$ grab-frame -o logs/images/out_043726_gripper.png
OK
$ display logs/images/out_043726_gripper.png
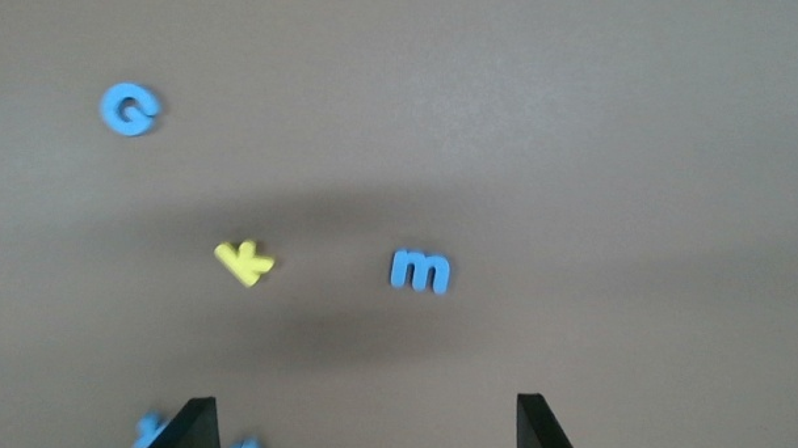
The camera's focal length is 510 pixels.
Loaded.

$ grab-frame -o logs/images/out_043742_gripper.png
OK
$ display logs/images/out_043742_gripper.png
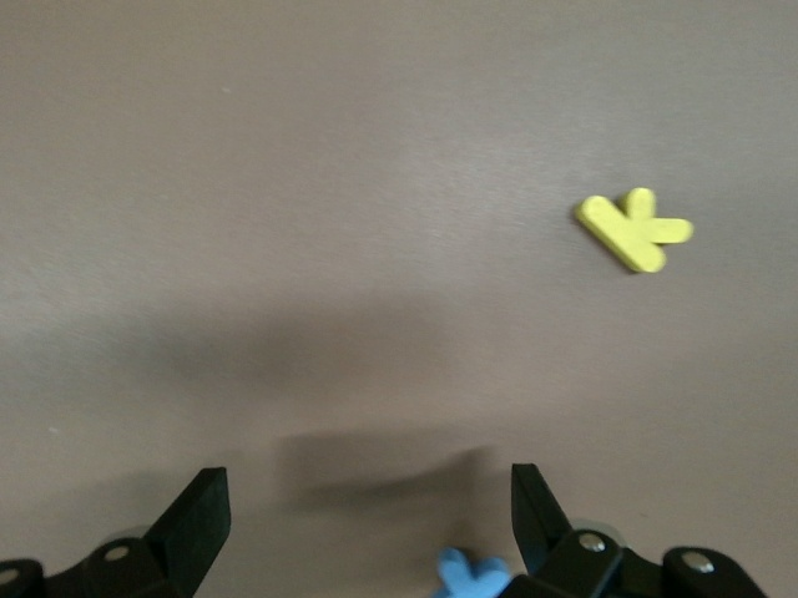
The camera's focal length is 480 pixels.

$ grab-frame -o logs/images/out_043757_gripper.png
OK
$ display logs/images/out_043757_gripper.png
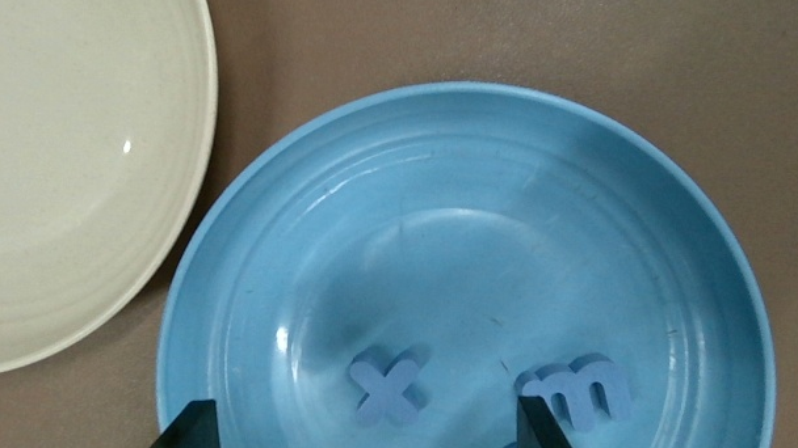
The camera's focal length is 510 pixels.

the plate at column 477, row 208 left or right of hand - Right
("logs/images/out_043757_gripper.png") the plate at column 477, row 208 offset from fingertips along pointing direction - 2.3 centimeters
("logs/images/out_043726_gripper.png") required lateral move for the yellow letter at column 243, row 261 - Left
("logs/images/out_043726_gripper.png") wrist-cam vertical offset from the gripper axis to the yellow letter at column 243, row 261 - Up: 1.6 centimeters
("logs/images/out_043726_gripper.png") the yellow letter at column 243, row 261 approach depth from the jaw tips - 16.4 centimeters
